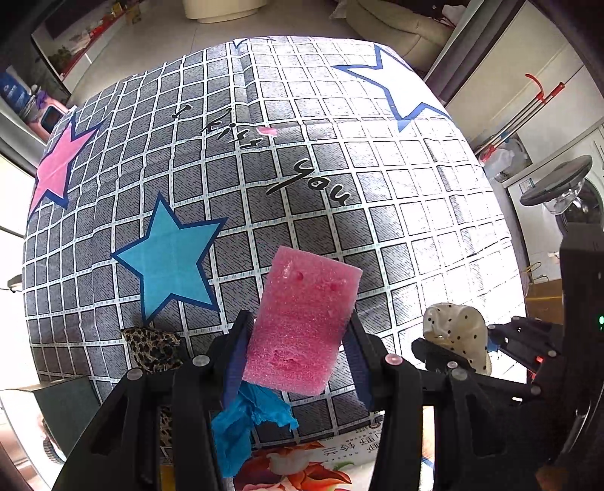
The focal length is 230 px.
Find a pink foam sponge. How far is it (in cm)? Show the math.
Pixel: (309, 295)
Opposite edges: (258, 311), (343, 335)
Span in pixels = √((343 - 258)² + (335 - 311)²) = 88 px
True span ≈ 4.1 cm
Distance = focal length × true span / span in pixels = 230 × 4.1 / 88 = 10.7 cm
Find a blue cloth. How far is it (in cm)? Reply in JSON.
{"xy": [256, 405], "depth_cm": 13.9}
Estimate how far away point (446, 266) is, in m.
0.221
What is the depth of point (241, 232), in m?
0.212
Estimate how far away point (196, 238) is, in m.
0.208
